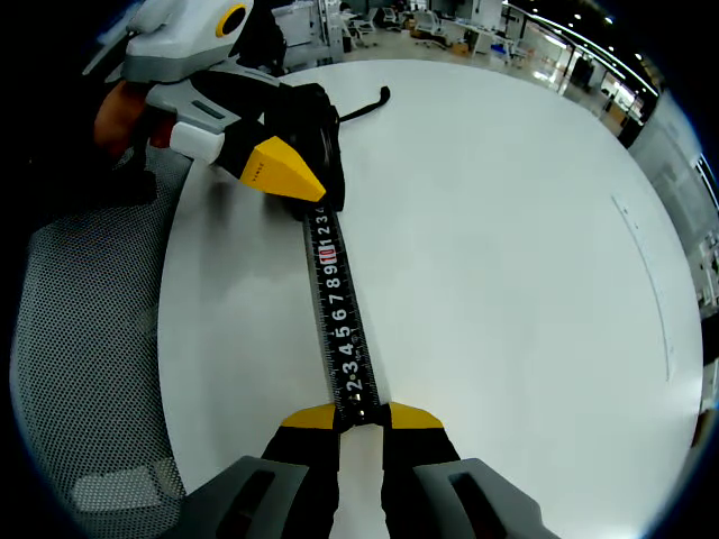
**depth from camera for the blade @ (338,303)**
About 12.6 centimetres

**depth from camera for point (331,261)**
About 13.5 centimetres

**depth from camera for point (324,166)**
About 13.4 centimetres

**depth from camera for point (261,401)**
About 12.9 centimetres

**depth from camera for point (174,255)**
About 17.1 centimetres

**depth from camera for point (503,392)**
About 12.5 centimetres

